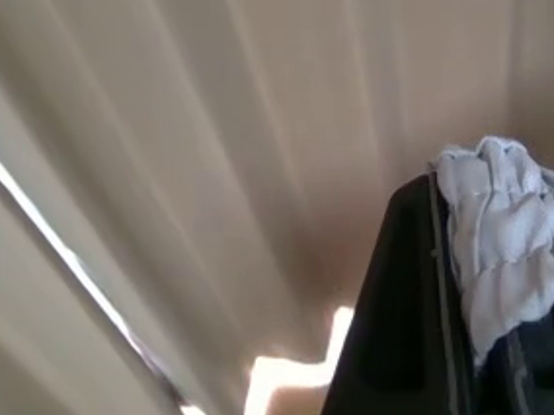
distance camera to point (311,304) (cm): 97.1
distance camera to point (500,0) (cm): 75.7
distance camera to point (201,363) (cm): 93.9
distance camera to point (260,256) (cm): 84.8
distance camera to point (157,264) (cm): 80.8
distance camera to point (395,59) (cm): 75.6
